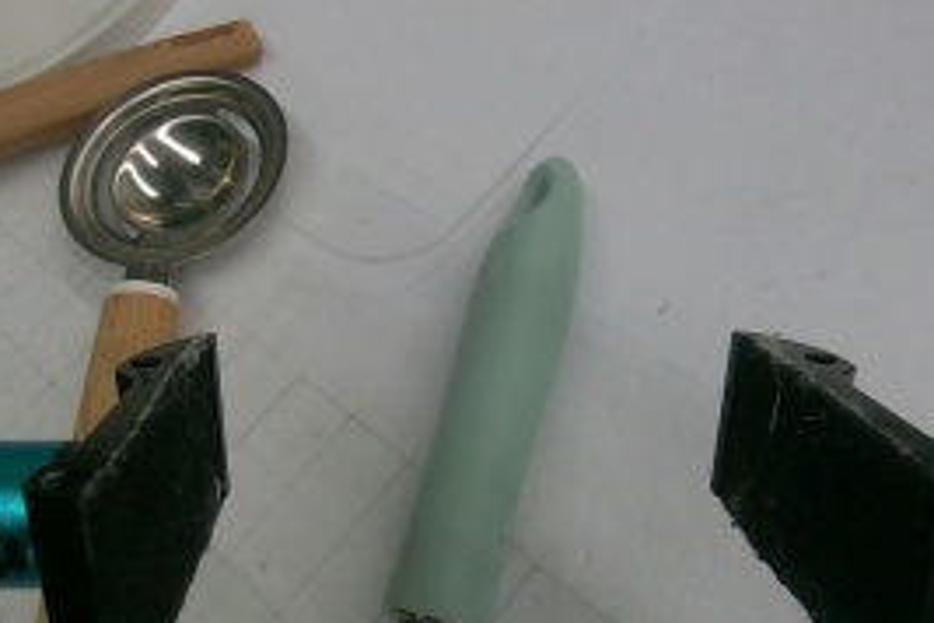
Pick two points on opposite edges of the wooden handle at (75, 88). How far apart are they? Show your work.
True size: about 1.8 cm
Opposite edges: (68, 67), (86, 120)
Size in pixels = sqrt((86 - 68)^2 + (120 - 67)^2) = 56 px
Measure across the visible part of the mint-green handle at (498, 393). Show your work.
True size: about 2.1 cm
Opposite edges: (451, 380), (542, 405)
Size in pixels = sqrt((542 - 451)^2 + (405 - 380)^2) = 94 px
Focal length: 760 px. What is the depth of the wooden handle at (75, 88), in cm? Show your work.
Distance from the camera = focal length * true size / size in pixels = 760 * 1.8 / 56 = 24.4 cm
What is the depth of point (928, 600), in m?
0.070
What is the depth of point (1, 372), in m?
0.222
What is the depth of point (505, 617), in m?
0.166
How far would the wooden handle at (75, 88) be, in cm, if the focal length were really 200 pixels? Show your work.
Distance from the camera = focal length * true size / size in pixels = 200 * 1.8 / 56 = 6.4 cm
